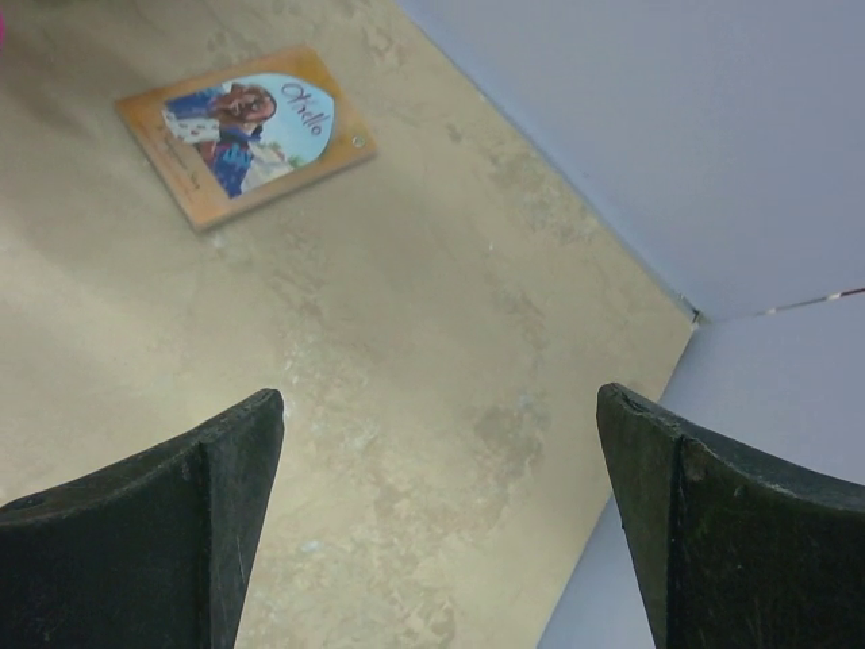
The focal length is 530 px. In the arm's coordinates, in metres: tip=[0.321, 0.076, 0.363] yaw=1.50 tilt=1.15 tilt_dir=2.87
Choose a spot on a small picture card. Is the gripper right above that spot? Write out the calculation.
Small picture card: at (243, 129)
Where the gripper would land: (273, 427)
Offset right in the picture ≈ -0.046 m
Offset up in the picture ≈ 0.271 m
Picture right, in the arm's axes = (cos(yaw), sin(yaw)) = (cos(1.50), sin(1.50)) = (0.071, 0.997)
Picture up, in the arm's axes = (-sin(yaw), cos(yaw)) = (-0.997, 0.071)
Move = offset right × picture right + offset up × picture up = -0.046 × (0.071, 0.997) + 0.271 × (-0.997, 0.071) = (-0.273, -0.027) m
Target = tip + move = (0.321, 0.076) + (-0.273, -0.027) = (0.048, 0.049) m
Length of the move = √((-0.273)² + (-0.027)²) = 0.274 m
Lined up (within 0.02 m)? 0.274 ≥ 0.02, so no
